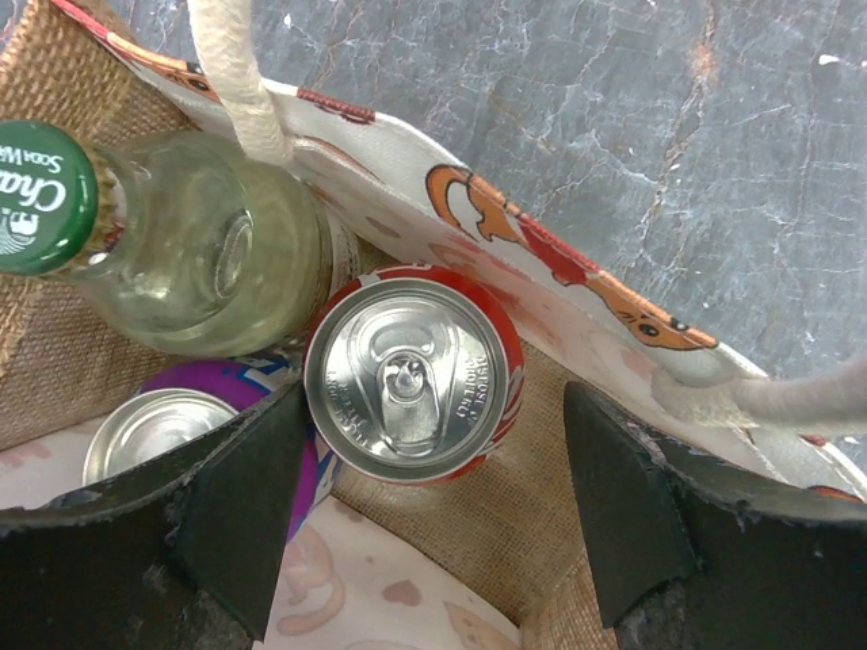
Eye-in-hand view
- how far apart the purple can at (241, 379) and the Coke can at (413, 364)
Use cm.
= 5.3
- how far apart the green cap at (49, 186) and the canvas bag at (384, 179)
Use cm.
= 6.4
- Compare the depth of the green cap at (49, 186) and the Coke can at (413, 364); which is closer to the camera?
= green cap
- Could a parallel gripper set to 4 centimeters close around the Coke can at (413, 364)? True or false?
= False
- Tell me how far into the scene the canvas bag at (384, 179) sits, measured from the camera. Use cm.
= 12.3
